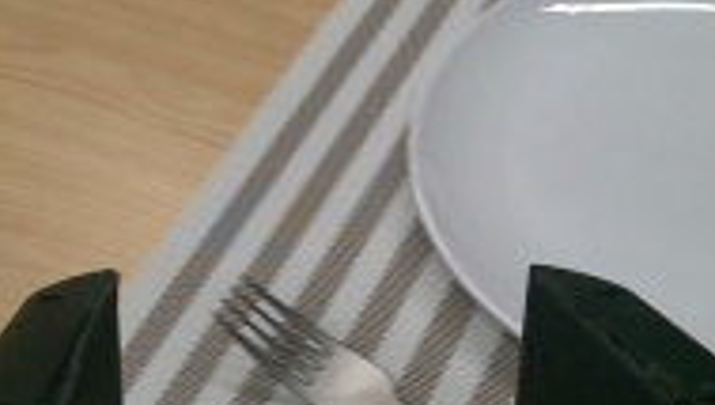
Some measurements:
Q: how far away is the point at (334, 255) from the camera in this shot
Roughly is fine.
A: The camera is 29cm from the point at (334, 255).
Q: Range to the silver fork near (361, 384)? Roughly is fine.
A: Roughly 26cm from the viewpoint.
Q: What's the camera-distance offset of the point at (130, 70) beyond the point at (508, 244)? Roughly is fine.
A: Just about 8cm.
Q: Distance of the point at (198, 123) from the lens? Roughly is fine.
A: The camera is 34cm from the point at (198, 123).
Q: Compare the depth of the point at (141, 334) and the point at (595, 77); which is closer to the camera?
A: The point at (141, 334), by the look of it.
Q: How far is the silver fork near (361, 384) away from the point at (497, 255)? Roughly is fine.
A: approx 6cm
